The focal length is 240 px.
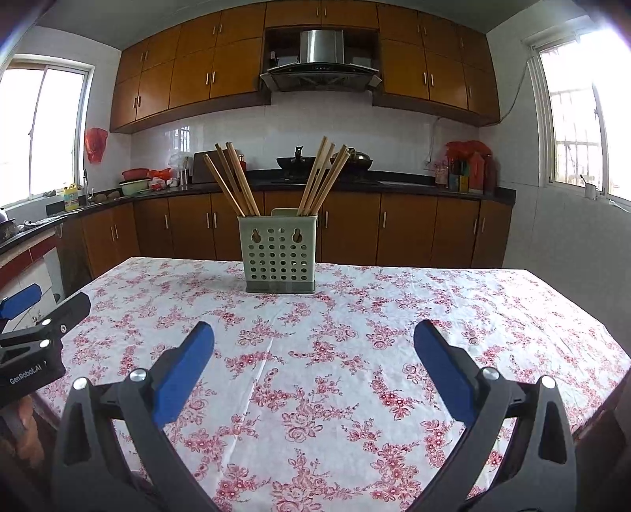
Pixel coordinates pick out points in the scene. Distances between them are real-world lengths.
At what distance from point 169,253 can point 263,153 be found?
1.153 m

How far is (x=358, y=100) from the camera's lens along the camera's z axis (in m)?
1.772

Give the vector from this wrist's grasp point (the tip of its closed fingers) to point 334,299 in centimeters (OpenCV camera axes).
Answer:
(3.3, 3.8, 28.9)

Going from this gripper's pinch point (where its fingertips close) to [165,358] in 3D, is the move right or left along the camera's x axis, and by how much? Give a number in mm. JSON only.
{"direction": "left", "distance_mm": 61}

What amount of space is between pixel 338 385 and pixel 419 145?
2197 millimetres

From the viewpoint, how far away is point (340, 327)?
0.340 meters

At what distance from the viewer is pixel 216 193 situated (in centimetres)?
151.1

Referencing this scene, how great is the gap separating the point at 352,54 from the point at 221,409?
248.5 centimetres

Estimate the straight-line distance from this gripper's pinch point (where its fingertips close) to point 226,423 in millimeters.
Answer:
159

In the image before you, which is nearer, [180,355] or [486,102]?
[180,355]

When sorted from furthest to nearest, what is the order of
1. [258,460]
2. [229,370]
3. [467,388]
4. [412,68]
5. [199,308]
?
[412,68] > [199,308] > [229,370] > [258,460] > [467,388]

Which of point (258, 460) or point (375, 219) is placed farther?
point (375, 219)

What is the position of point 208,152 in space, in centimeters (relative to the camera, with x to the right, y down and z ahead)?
(-95.7, -94.5, 189.9)

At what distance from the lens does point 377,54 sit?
1.394 meters

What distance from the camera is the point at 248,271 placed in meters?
0.426

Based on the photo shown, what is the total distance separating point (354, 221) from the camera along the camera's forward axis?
1.559m

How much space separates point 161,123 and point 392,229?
93.36 inches

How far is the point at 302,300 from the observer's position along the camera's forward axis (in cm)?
41.5

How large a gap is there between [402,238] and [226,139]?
5.625ft

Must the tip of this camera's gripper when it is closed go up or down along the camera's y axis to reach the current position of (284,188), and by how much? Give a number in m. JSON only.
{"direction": "up", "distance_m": 0.477}

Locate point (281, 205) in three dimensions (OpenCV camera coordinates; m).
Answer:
(-0.213, -0.332, 1.540)

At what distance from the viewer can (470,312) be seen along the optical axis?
0.367 meters

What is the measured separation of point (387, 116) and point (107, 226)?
2.423 meters

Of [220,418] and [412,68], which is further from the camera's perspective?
[412,68]

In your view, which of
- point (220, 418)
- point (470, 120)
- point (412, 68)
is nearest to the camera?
point (220, 418)

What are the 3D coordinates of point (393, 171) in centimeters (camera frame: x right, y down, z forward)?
(69.7, -75.8, 196.6)

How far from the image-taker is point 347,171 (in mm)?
1672
